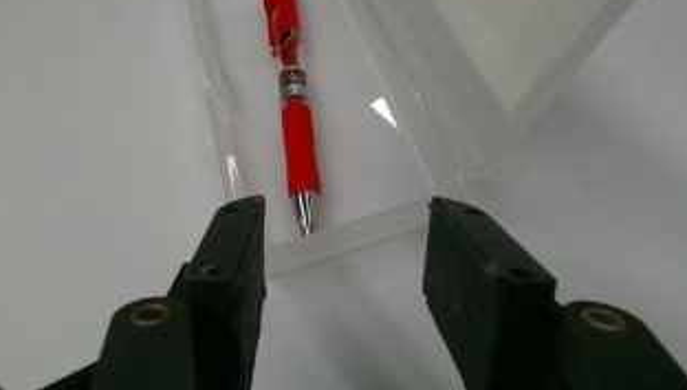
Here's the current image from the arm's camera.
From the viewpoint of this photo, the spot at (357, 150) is 7.1 in away.
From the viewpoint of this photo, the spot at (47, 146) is 8.0 in away.
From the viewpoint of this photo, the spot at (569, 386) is 2.7 in away.
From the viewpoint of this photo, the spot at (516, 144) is 6.9 in away.
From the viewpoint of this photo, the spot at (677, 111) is 6.8 in away.
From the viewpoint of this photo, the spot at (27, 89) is 8.8 in away.
